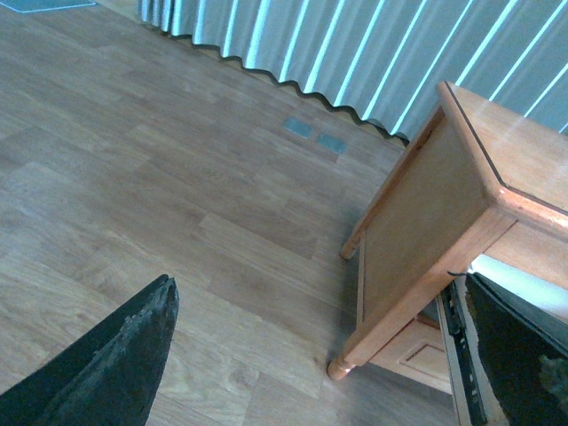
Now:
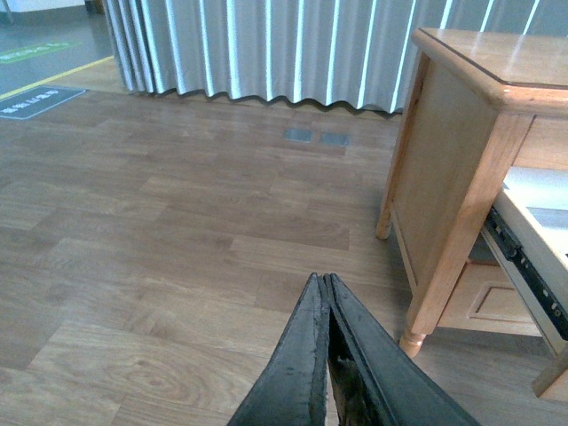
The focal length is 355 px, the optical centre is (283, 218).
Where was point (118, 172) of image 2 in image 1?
[108, 108]
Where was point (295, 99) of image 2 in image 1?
[305, 90]
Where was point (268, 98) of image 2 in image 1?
[280, 80]
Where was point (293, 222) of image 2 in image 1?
[267, 215]
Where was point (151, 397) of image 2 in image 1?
hidden
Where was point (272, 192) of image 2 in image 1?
[256, 178]
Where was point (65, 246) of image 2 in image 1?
[31, 170]
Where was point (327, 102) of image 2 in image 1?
[335, 103]
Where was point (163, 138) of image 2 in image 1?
[164, 86]
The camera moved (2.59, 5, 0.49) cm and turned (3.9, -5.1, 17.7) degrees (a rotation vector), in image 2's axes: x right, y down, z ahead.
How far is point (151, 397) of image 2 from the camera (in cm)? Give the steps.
Same point in image 1: hidden, so can't triangulate
Estimated depth ≈ 58.6 cm
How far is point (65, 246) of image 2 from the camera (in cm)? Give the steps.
Same point in image 1: (31, 170)
Lens distortion: small
Without the rotation = (31, 170) rotated by (-3.9, 5.1, -17.7) degrees = (76, 266)
Disparity in y = 266 - 246 = 20 px
Pixels from centre = 266 - 218 = 48 px
Depth = (focal length * move down - pixels from centre * move ahead) / disparity = (355 * 5 - 48 * 0.49) / 20 = (1775 - 23.52) / 20 = 1751.48 / 20 = 87.6 cm
